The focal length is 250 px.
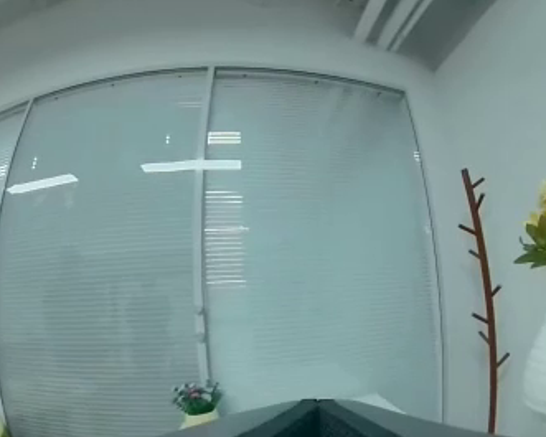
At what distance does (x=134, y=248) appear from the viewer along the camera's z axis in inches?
35.20

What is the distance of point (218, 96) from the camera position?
111.5 centimetres

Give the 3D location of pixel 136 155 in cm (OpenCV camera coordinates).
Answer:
(-56.0, -27.3, 100.4)

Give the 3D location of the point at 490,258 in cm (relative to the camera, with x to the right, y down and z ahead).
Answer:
(93.3, 12.4, 83.1)

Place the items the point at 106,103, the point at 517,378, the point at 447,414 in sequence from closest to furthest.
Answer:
the point at 517,378
the point at 447,414
the point at 106,103

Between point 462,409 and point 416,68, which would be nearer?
point 462,409

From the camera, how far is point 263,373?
0.789 metres

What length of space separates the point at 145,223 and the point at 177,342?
1.501 feet

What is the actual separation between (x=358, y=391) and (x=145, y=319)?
2.850ft

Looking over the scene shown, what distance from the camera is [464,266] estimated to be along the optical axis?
3.085 ft

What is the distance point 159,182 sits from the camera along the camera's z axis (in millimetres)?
977

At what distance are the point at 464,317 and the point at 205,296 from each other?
44.58 inches

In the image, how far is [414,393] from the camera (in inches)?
30.76

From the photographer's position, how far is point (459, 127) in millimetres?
1063

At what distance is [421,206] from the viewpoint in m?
1.033

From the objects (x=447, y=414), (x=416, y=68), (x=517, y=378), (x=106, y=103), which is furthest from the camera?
(x=416, y=68)

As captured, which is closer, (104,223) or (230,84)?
(104,223)

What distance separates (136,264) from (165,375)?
42.1 cm

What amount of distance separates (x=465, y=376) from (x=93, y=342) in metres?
1.617

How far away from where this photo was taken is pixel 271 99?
3.697 ft

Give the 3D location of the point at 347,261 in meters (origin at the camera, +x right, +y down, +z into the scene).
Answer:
(0.289, 0.162, 0.933)

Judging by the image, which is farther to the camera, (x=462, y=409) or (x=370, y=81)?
(x=370, y=81)

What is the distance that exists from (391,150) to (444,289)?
0.684 metres
